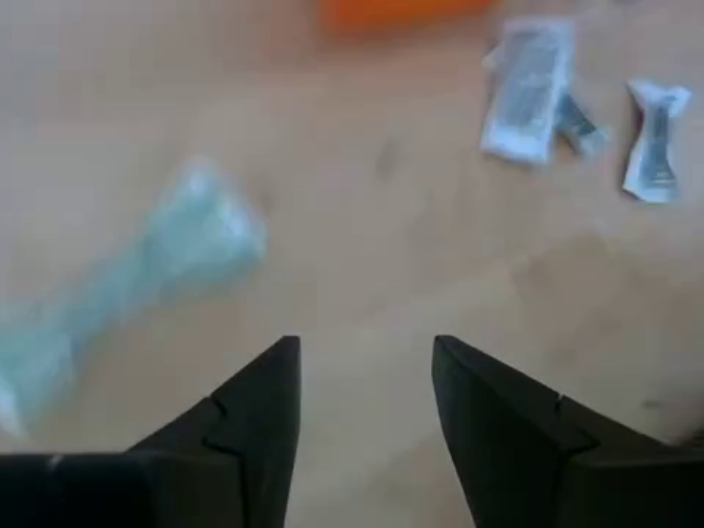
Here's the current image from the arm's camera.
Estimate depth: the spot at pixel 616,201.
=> Roughly 20.8 centimeters from the viewpoint.
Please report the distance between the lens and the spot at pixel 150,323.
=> 13.2 centimeters from the camera.
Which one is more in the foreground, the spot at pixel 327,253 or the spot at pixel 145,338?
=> The spot at pixel 145,338, it seems.
